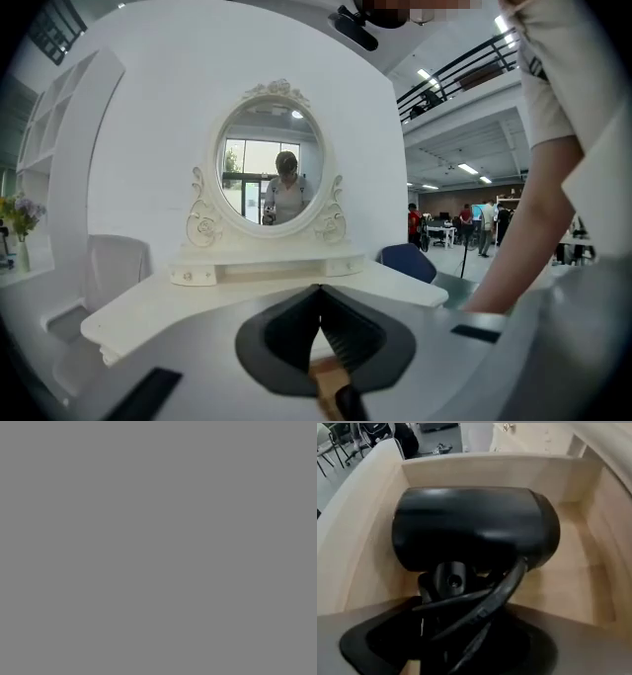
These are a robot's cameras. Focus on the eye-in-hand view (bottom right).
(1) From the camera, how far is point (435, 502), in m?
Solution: About 0.087 m from the camera.
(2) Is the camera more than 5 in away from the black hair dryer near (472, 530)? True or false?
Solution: false
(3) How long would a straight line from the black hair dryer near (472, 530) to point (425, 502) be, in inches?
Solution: Close to 1.5 in.
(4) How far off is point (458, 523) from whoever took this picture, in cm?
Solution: 8.8 cm from the camera.
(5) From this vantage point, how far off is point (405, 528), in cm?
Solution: Its depth is about 8.5 cm.
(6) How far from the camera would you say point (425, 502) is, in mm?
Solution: That's 87 mm.
